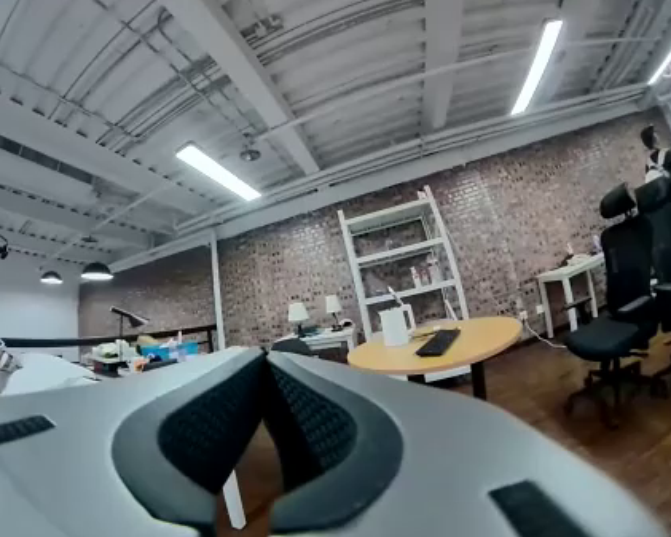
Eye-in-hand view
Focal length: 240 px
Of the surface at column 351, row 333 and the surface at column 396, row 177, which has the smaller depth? the surface at column 351, row 333
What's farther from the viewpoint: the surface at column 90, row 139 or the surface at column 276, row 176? the surface at column 276, row 176
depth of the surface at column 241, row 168 2.75 meters
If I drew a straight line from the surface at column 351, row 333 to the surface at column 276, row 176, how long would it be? 2.33 meters
